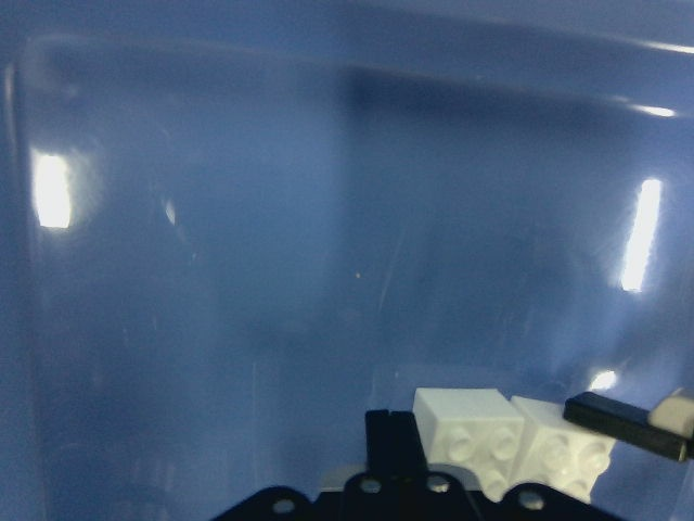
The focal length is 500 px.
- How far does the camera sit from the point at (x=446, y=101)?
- approx. 15.1 centimetres
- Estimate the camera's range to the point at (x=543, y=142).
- approx. 16.2 centimetres
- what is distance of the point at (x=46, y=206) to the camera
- approx. 13.3 centimetres
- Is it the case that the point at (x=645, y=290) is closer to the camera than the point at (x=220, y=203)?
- nope
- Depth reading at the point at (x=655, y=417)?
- approx. 16.0 centimetres
